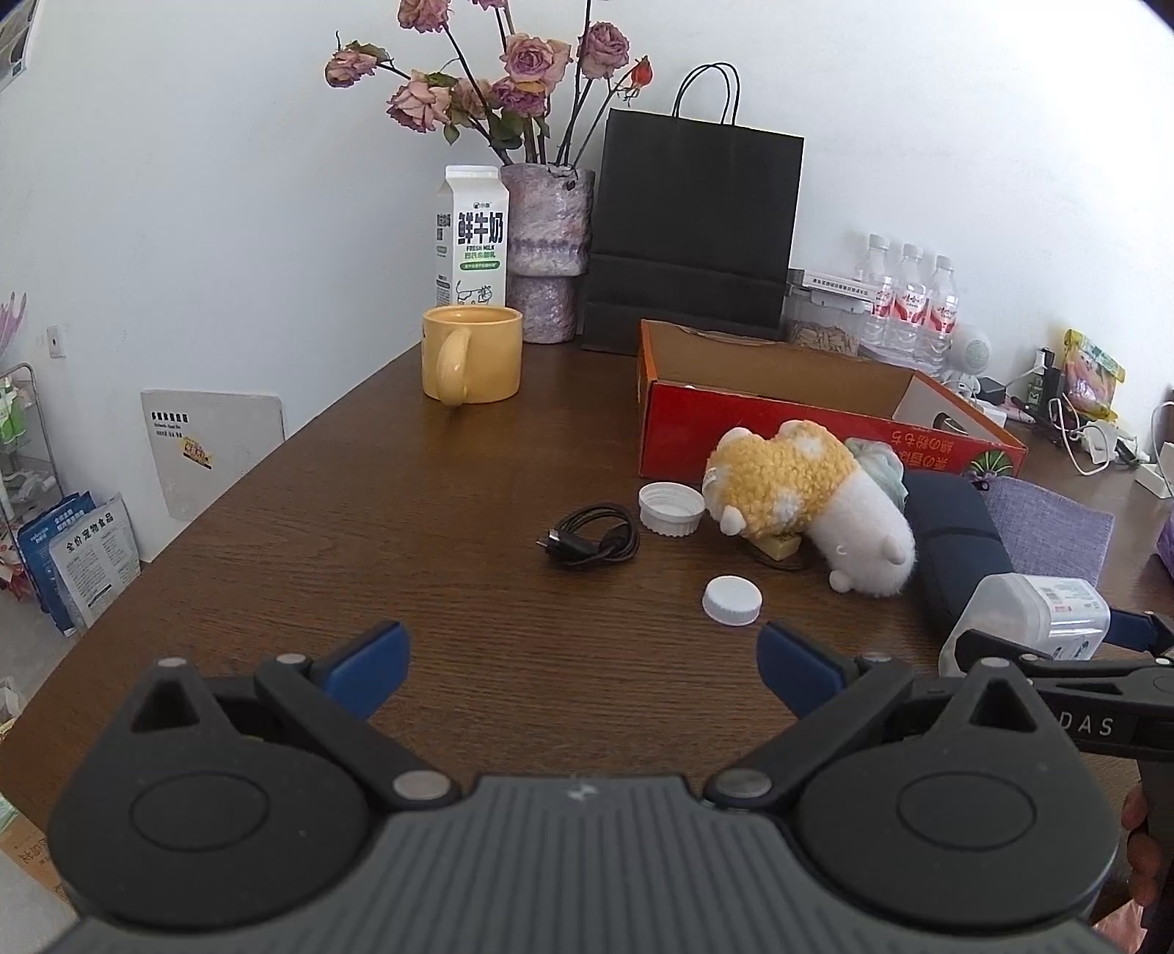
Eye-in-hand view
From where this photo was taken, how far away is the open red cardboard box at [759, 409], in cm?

35.3 cm

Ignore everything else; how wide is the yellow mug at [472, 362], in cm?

9.4 cm

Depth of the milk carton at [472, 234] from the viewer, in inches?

23.5 in

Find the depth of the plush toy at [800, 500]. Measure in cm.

28.6 cm

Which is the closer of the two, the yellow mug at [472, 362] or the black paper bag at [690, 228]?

the yellow mug

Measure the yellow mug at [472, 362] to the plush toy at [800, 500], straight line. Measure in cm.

31.0 cm

